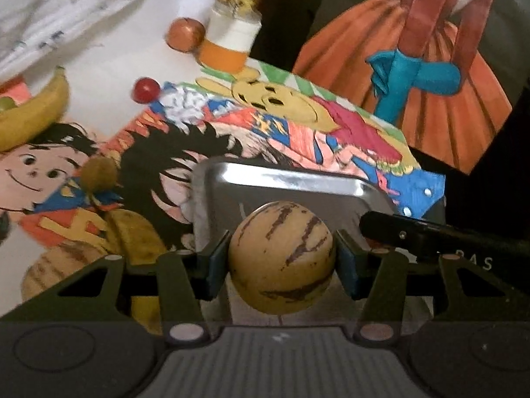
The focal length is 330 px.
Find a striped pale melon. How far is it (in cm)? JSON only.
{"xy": [282, 253], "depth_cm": 12.1}
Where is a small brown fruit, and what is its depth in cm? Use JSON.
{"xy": [97, 176], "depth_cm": 20.6}
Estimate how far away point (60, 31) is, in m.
0.258
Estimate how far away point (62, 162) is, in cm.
22.3
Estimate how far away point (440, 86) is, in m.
0.757
